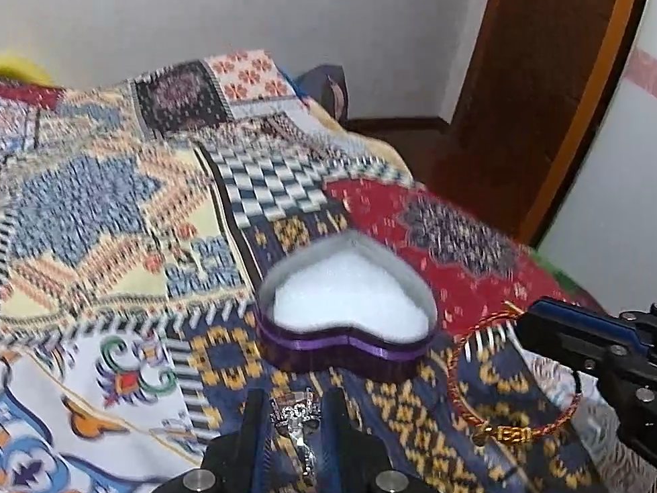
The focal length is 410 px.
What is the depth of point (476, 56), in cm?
168.8
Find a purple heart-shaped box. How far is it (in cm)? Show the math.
Location: (335, 345)
Edge pixels: (256, 294), (437, 313)
Size in pixels = √((437 - 256)² + (313 - 294)²) = 182 px
True size ≈ 9.9 cm
Depth = focal length · true size / size in pixels = 410 · 9.9 / 182 = 22.3 cm
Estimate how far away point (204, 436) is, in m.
0.190
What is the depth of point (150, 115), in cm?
60.6
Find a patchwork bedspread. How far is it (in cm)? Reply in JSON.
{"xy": [63, 257], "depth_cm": 25.0}
